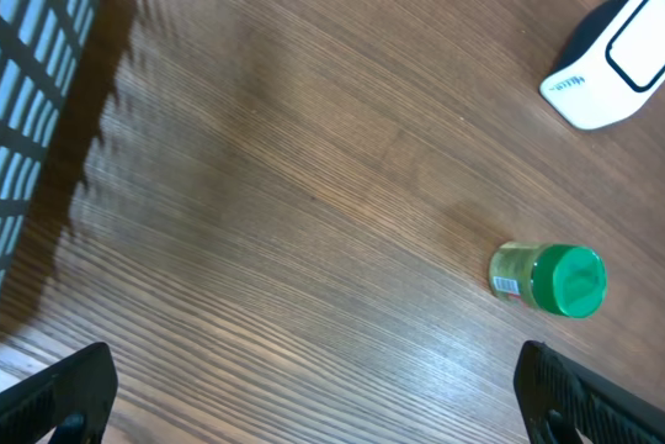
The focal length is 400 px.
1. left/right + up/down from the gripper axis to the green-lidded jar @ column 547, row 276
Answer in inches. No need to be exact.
8 right, 5 down
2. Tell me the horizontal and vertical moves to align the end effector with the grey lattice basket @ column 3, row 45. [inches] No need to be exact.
5 left, 3 up
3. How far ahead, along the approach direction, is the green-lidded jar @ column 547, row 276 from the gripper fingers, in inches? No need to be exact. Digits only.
9
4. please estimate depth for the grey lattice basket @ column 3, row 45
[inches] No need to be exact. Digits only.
6
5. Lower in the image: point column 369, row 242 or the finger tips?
the finger tips
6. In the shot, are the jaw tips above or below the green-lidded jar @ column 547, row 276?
below
